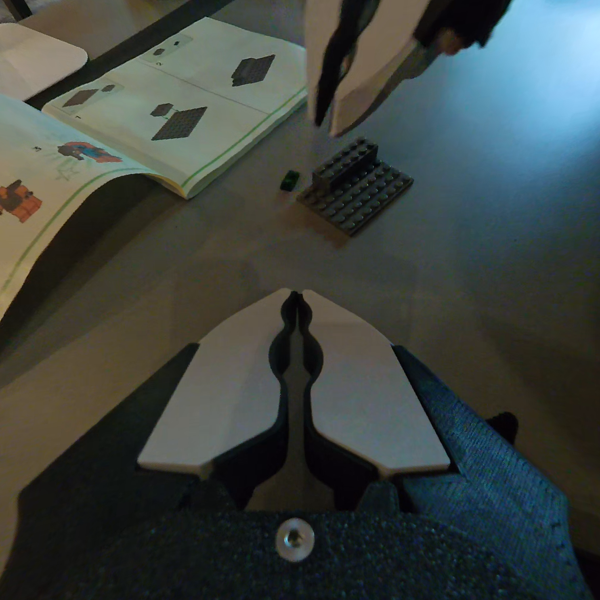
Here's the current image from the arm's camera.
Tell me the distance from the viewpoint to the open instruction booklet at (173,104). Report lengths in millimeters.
281 mm
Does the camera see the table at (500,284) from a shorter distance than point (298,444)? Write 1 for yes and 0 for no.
0
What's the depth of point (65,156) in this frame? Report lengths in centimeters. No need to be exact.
19 cm
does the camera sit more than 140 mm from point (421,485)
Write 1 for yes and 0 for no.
0
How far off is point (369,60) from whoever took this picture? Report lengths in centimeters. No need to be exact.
16 cm
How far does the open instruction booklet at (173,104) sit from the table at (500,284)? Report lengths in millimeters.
284 mm
